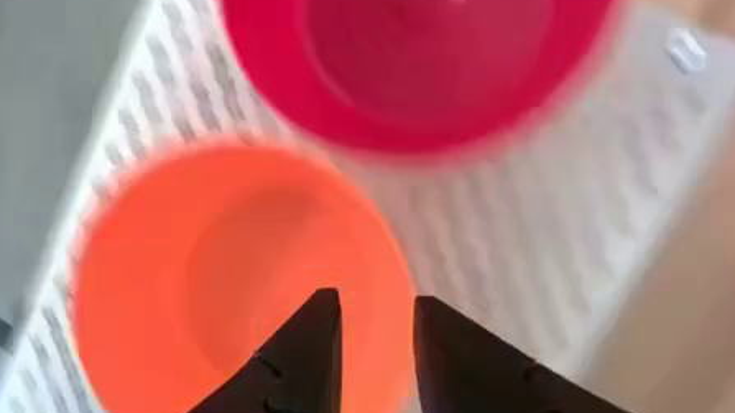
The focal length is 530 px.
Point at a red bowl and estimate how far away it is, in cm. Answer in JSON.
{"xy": [415, 28], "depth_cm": 19.8}
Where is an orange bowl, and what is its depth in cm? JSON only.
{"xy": [239, 227], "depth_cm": 20.5}
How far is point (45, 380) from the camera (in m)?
0.242
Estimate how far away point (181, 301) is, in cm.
20.2
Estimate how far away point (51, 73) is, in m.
1.286
